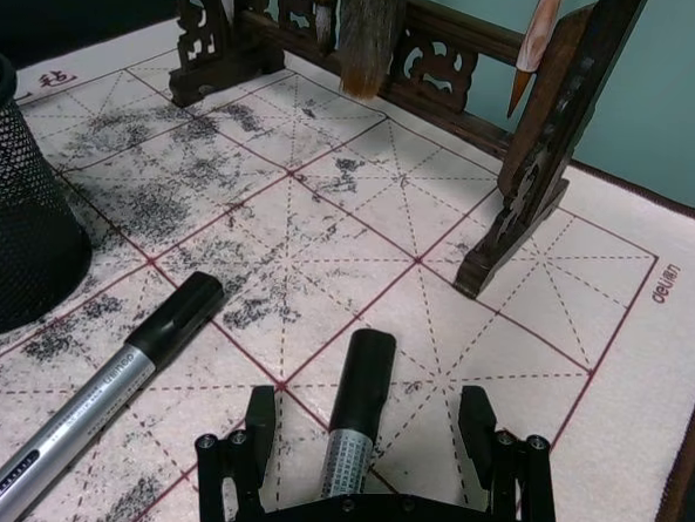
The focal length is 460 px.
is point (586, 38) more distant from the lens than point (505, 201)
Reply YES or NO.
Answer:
NO.
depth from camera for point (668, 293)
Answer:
24.3 cm.
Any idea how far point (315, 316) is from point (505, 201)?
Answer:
10.3 cm.
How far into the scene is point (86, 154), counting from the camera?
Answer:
29.6 cm.
